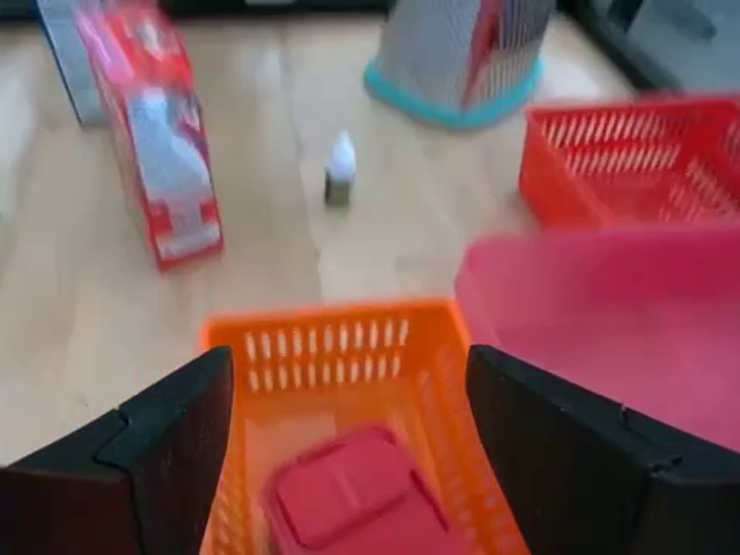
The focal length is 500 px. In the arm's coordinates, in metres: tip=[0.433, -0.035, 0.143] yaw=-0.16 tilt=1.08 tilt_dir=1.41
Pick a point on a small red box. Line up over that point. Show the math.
Small red box: at (358, 497)
Where the gripper would land: (333, 462)
Error right in the picture ≈ 0.007 m
Error up in the picture ≈ -0.010 m
Picture right, in the arm's axes = (cos(yaw), sin(yaw)) = (cos(-0.16), sin(-0.16)) = (0.987, -0.159)
Picture up, in the arm's axes = (-sin(yaw), cos(yaw)) = (0.159, 0.987)
Move = error right · picture right + error up · picture up = 0.007 · (0.987, -0.159) + (-0.010) · (0.159, 0.987) = (0.005, -0.011) m
New position = tip + move = (0.433, -0.035) + (0.005, -0.011) = (0.438, -0.046) m
Length of the move = √(0.005² + (-0.011)²) = 0.012 m
Already lined up (within 0.02 m)? 0.012 < 0.02, so yes
